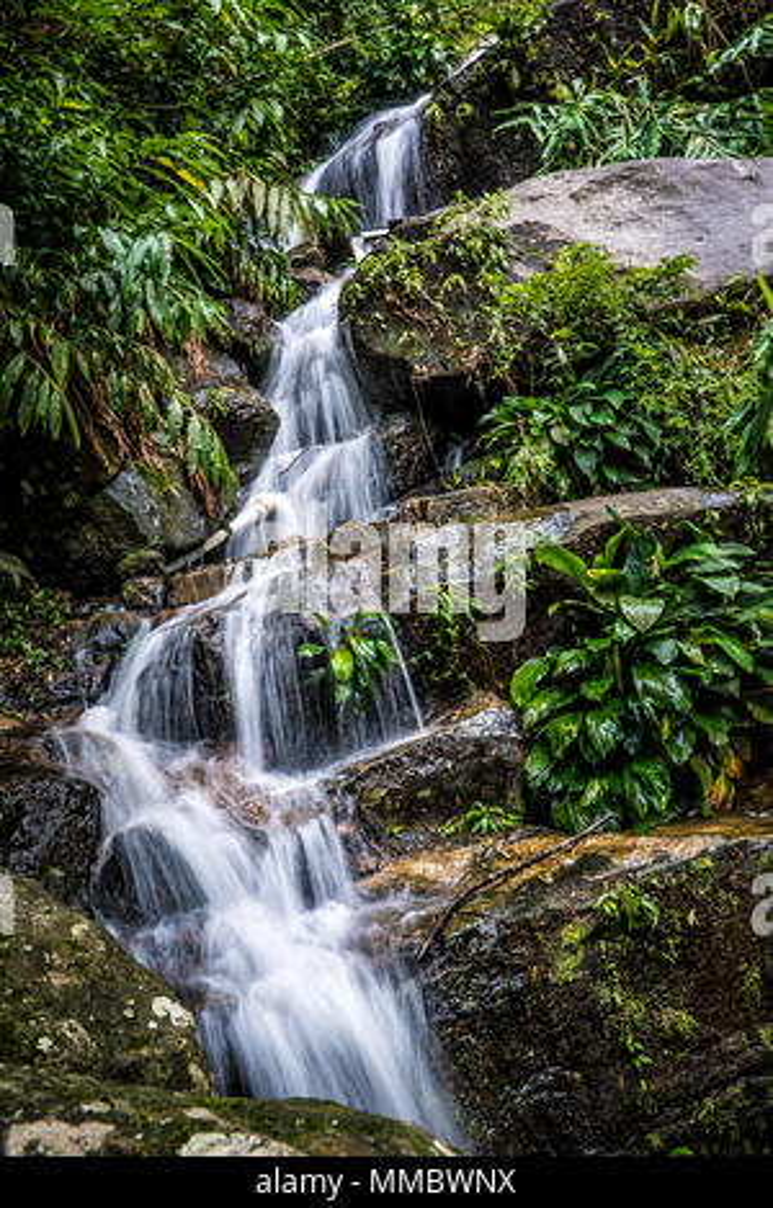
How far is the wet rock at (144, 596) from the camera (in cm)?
532.4
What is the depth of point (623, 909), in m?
2.535
